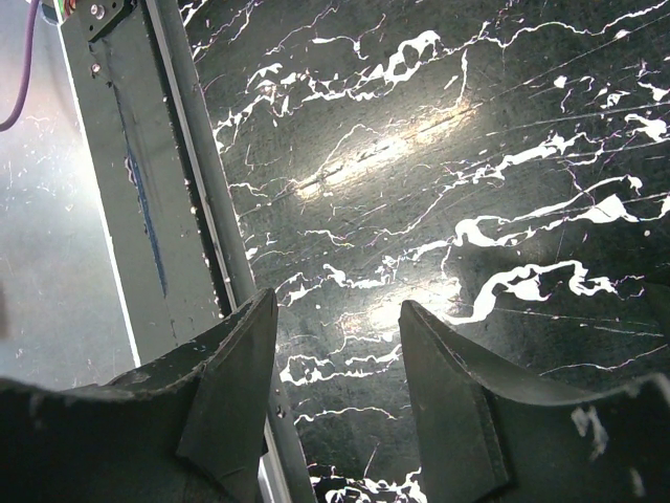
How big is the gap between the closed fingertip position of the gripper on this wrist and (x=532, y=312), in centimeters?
15.6

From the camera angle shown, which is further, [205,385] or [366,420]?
[366,420]

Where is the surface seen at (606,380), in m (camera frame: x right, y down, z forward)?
(0.153, 0.071, 0.231)

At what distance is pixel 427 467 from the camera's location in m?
0.11

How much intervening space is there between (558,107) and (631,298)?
117 mm

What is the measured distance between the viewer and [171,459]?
0.202 ft

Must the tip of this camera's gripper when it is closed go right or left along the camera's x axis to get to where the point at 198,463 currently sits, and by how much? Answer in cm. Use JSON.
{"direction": "left", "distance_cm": 2.3}

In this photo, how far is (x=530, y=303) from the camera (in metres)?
0.25

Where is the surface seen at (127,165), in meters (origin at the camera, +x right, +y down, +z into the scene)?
(-0.213, -0.092, 0.410)

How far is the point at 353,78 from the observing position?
0.30 m

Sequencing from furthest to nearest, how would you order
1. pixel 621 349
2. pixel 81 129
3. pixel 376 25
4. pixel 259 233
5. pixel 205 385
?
pixel 81 129 > pixel 259 233 > pixel 376 25 > pixel 621 349 > pixel 205 385

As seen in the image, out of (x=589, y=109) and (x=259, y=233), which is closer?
(x=589, y=109)

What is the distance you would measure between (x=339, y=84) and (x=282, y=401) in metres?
0.25

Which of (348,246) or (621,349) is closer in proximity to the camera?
(621,349)

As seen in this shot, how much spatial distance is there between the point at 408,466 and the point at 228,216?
0.25 metres

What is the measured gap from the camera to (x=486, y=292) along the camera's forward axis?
0.855 feet

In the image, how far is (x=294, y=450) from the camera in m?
0.33

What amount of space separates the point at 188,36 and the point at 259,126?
124mm

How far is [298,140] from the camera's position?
1.055ft

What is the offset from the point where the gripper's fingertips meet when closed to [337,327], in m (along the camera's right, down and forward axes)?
(0.001, 0.034, 0.161)

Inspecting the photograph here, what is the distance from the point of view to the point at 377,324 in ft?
0.97

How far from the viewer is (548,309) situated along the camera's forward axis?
0.802ft

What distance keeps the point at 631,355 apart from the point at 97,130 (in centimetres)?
50.3

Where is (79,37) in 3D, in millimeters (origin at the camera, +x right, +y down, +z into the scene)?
(-283, -238, 441)

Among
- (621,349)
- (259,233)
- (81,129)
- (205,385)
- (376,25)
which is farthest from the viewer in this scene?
(81,129)

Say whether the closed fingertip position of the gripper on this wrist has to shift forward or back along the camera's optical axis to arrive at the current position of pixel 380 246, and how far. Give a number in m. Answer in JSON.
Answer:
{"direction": "forward", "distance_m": 0.144}

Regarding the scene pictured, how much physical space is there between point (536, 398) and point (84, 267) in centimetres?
49.4
